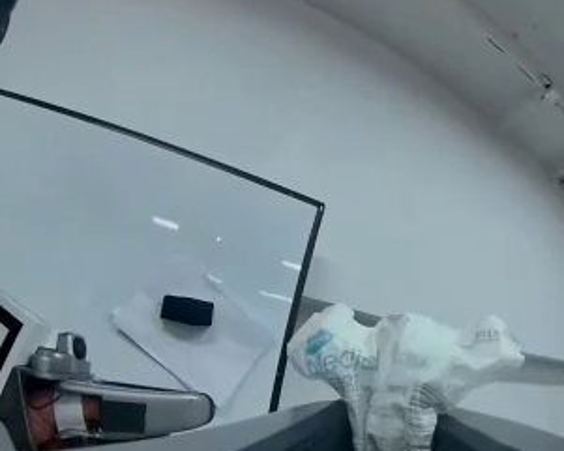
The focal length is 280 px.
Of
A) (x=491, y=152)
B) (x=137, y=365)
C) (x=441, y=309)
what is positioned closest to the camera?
(x=137, y=365)

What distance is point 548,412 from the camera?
0.946 meters

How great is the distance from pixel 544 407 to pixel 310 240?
1758mm

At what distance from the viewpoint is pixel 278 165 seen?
3.523ft

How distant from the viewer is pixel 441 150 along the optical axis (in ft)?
4.468

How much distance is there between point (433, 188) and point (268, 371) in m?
1.096

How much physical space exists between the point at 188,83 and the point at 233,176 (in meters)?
0.609

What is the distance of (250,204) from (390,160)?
74.6 centimetres

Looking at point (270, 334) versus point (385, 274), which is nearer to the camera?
point (270, 334)

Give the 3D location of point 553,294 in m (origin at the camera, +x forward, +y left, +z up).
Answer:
(1.153, -1.619, -0.380)

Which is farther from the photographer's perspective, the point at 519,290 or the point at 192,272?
the point at 519,290

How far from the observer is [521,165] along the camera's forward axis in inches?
62.71

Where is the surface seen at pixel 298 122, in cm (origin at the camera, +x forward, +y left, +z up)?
(118.8, -5.5, 42.4)

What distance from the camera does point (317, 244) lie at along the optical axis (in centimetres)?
96.3

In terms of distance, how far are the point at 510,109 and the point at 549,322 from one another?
4.963 feet

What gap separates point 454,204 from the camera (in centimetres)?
121.6

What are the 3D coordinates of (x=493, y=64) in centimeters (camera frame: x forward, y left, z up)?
(138.2, -122.5, 111.0)

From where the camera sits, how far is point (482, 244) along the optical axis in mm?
1160

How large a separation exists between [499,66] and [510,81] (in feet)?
0.449

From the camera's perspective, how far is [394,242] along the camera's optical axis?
1038 millimetres

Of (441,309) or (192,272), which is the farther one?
(441,309)

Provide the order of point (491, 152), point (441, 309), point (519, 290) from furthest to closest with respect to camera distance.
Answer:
point (491, 152) > point (519, 290) > point (441, 309)

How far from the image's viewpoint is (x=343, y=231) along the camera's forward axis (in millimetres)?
1010
